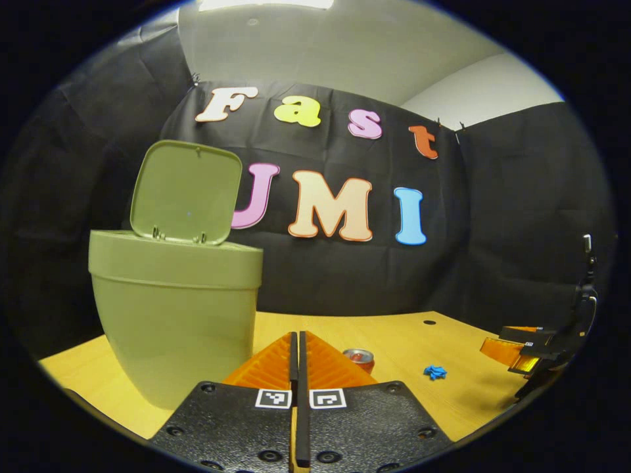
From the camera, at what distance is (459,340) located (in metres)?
0.46

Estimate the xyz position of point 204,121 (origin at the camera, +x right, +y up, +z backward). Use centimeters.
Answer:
(-49.2, 59.9, -70.5)

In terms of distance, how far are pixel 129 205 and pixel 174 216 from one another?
59.5 centimetres

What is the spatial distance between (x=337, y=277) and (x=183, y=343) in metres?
0.65

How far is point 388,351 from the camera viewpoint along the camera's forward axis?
43.9cm

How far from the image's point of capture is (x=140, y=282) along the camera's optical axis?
12.4cm

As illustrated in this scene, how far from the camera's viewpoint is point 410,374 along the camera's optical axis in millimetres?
317

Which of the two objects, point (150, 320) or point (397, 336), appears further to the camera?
point (397, 336)

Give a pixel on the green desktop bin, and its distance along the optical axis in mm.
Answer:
(177, 308), 145 mm

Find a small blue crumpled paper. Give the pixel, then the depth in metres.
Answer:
(434,372), 0.294 metres

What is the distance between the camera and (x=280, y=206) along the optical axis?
73.7cm

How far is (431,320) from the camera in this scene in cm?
68.4

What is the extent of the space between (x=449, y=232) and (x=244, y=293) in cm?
93.7

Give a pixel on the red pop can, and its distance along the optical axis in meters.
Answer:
(360,359), 0.273 meters

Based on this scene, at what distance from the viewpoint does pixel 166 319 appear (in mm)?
139

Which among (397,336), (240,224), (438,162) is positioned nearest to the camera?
(397,336)

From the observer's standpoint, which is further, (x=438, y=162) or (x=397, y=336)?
(x=438, y=162)

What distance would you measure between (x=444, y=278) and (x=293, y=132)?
0.99 metres

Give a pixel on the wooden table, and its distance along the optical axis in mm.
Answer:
(407, 341), 499 mm

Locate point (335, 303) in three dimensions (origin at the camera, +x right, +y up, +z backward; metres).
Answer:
(0.079, -0.290, -0.752)

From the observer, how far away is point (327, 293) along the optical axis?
74.9 cm
